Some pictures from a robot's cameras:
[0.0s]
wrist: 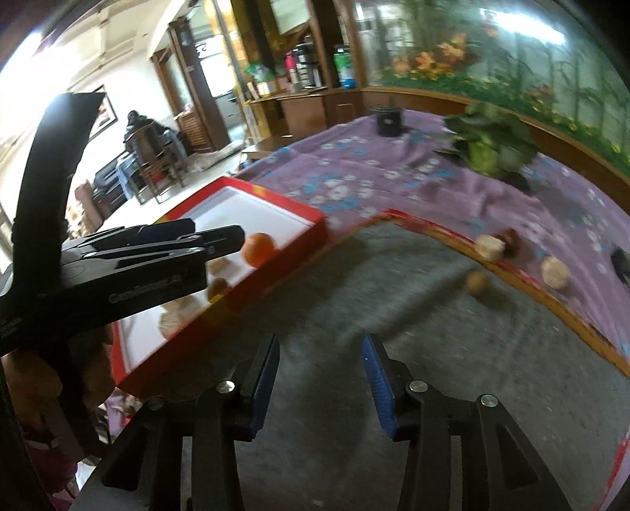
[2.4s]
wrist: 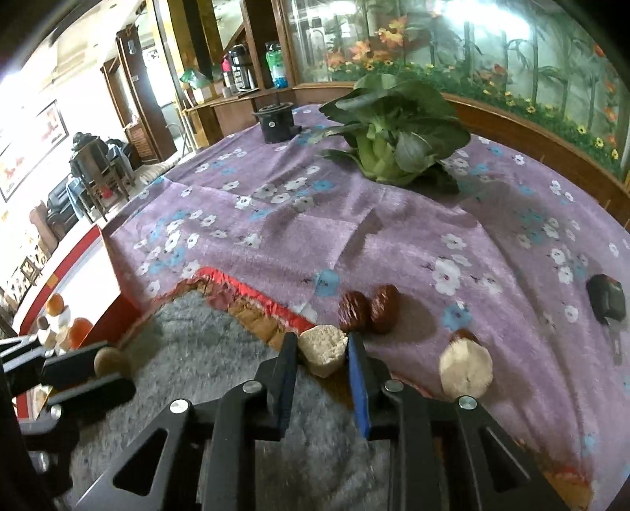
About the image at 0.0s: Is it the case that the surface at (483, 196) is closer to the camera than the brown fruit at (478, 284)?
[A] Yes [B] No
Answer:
B
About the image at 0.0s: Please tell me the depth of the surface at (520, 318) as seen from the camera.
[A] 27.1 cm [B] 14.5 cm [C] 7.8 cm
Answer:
B
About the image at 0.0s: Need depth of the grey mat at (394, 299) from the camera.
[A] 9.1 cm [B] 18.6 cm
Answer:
B
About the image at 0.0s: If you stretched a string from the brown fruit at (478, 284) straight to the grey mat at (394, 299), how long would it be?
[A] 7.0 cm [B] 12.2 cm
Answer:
A
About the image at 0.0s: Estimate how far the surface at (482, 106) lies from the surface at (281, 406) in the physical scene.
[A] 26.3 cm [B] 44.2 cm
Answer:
B
